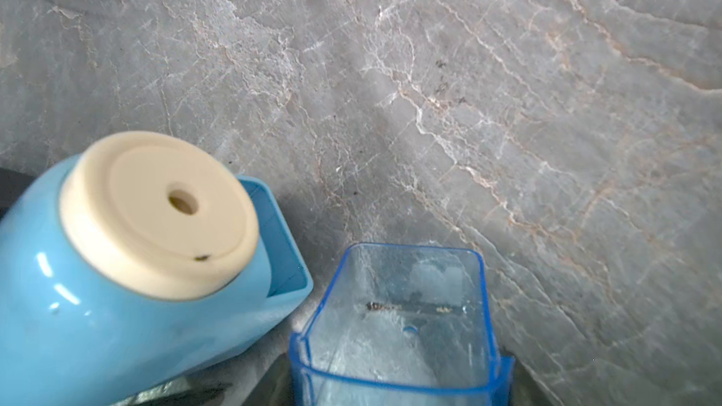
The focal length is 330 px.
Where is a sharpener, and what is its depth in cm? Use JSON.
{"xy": [99, 296], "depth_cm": 7.2}
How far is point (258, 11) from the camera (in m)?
0.200
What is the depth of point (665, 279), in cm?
11.5
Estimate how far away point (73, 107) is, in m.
0.228
